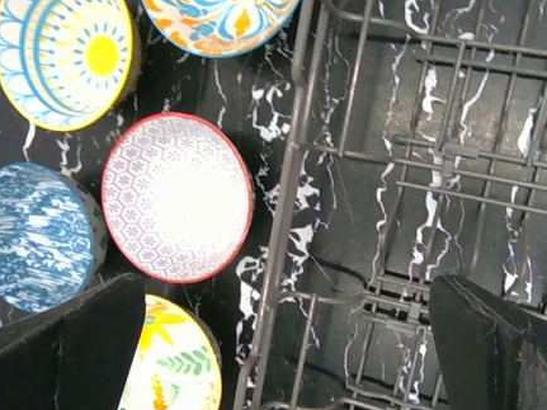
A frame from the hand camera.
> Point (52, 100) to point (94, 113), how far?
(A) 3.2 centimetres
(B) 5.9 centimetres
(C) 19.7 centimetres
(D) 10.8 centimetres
B
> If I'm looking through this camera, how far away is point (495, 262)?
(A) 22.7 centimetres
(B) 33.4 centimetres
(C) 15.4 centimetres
B
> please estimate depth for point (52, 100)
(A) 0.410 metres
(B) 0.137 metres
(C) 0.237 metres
A
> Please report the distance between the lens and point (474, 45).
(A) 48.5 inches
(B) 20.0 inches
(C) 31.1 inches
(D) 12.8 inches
D
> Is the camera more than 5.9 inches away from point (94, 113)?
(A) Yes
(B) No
A
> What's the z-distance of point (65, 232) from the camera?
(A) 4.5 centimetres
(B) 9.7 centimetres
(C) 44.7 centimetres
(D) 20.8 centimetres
C
